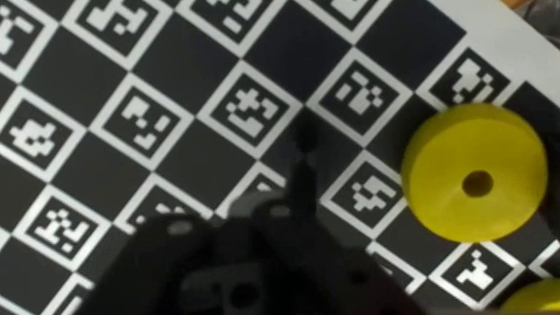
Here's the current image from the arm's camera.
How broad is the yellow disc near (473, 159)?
1.4 inches
